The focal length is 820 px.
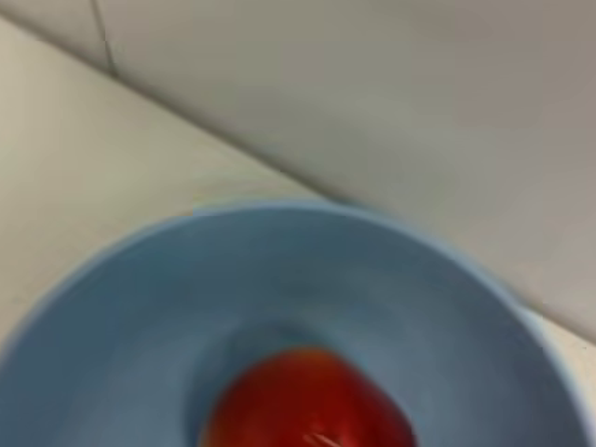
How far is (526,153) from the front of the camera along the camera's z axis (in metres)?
0.285

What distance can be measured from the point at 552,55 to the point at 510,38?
0.043ft

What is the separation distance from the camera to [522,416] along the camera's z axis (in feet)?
0.940

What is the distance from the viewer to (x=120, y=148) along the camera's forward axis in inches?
15.91

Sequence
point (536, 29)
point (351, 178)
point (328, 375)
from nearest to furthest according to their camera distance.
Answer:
1. point (536, 29)
2. point (328, 375)
3. point (351, 178)

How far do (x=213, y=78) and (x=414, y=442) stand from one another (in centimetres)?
17.8

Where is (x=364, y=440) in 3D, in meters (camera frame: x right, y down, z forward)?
(0.021, 0.070, 0.271)

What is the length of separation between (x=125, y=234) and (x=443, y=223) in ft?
0.477

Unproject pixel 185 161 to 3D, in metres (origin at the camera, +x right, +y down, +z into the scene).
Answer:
(-0.056, -0.030, 0.403)

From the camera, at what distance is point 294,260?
0.322 m

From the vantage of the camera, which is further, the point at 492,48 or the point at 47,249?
the point at 47,249

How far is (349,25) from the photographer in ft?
0.916

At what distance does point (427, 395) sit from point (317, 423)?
65 mm

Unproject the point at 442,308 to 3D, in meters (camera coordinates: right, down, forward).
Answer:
(0.052, 0.031, 0.301)

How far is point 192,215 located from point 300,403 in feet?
0.250

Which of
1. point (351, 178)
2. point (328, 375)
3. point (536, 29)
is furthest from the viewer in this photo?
point (351, 178)

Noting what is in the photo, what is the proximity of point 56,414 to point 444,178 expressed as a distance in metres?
0.172

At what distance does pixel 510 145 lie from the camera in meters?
0.287

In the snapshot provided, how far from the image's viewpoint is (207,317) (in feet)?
1.116

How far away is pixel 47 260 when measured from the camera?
0.374m

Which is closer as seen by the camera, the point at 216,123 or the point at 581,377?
the point at 581,377

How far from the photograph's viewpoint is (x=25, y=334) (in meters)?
0.265
